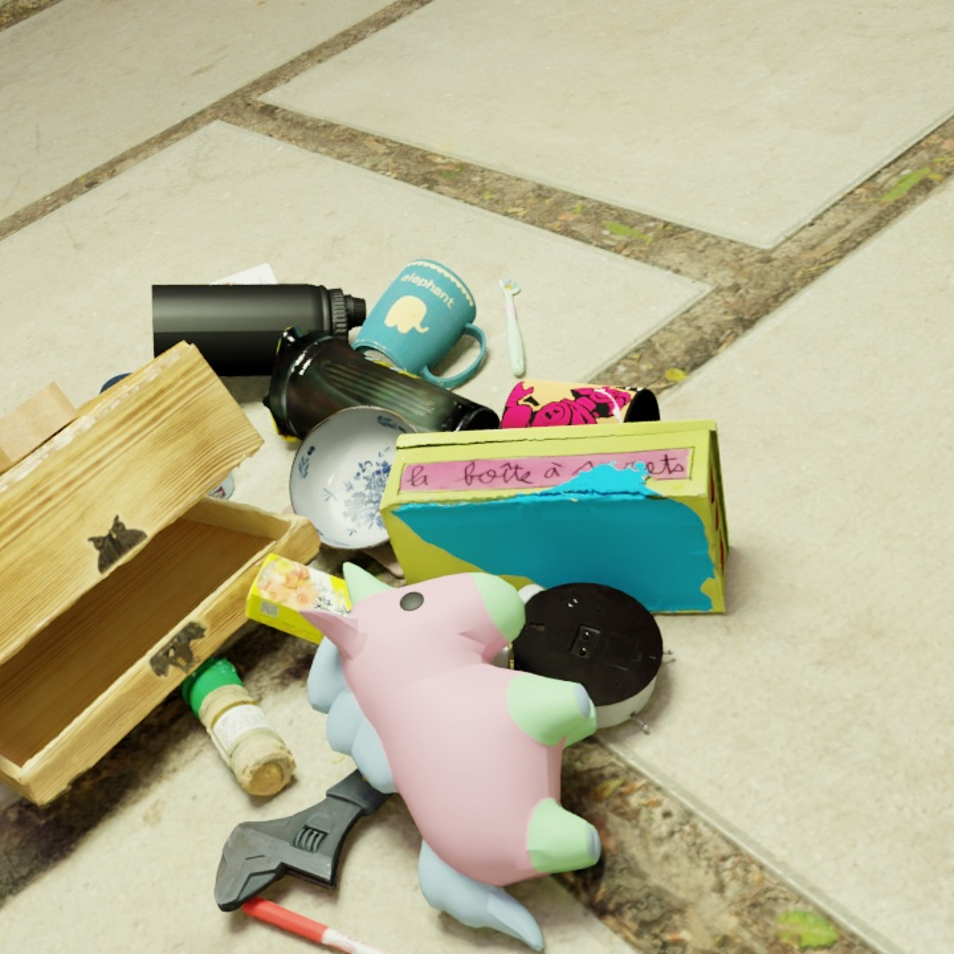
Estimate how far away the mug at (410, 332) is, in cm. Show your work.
Opposite edges: (381, 294), (484, 361)
Real span parallel to the image plane ≈ 11.2 cm
Span in pixels = √((484 - 381)² + (361 - 294)²) = 123 px
Focal length ≈ 1220 px
Depth = focal length · real span / span in pixels = 1220 · 11.2 / 123 = 111.1 cm
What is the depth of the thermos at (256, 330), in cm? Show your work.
Opposite edges: (152, 324), (362, 322)
Real span parallel to the image plane ≈ 19.8 cm
Span in pixels = √((362 - 152)² + (324 - 322)²) = 210 px
Depth = focal length · real span / span in pixels = 1220 · 19.8 / 210 = 115.0 cm
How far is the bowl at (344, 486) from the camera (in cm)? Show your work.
Opposite edges: (353, 407), (353, 549)
Real span parallel to the image plane ≈ 11.1 cm
Span in pixels = 549 - 407 = 142 px
Depth = focal length · real span / span in pixels = 1220 · 11.1 / 142 = 95.4 cm
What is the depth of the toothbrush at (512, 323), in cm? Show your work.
Opposite edges: (509, 279), (519, 379)
Real span parallel to the image plane ≈ 9.3 cm
Span in pixels = √((519 - 509)² + (379 - 279)²) = 100 px
Depth = focal length · real span / span in pixels = 1220 · 9.3 / 100 = 113.5 cm
